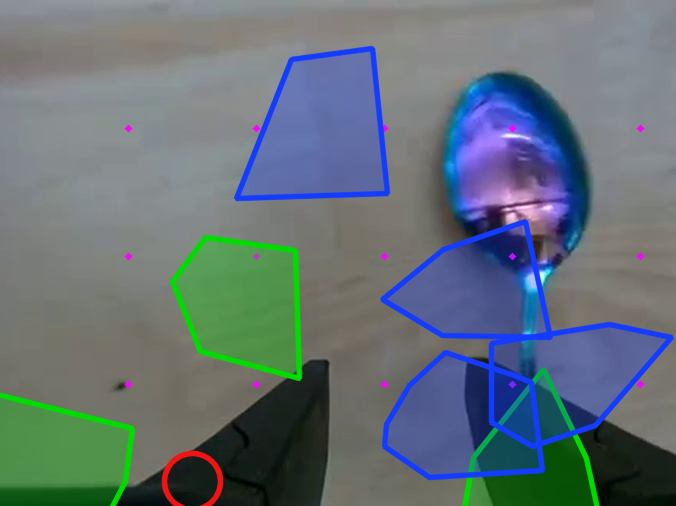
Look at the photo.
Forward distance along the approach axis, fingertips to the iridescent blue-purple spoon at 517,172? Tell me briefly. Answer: About 0.007m.
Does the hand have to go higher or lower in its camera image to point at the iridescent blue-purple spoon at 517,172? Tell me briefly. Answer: Direction: up.
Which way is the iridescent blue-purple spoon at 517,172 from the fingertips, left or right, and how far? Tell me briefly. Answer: 0.024m to the right, roughly.
